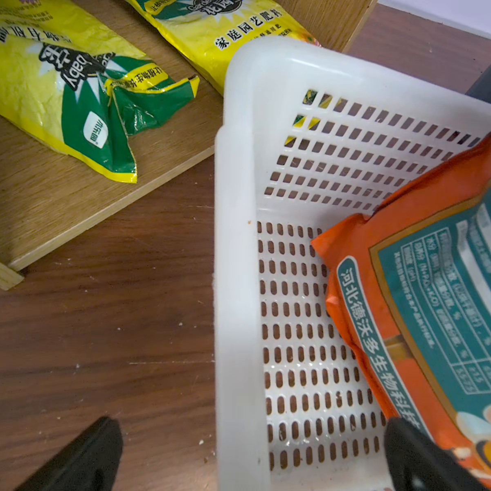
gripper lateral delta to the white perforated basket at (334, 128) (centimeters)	right: 5
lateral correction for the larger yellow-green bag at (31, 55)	left
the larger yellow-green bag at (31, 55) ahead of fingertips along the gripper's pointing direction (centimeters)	12
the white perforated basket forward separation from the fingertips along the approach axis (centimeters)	12
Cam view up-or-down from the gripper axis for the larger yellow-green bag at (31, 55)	up
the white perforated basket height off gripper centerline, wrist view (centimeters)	up: 8
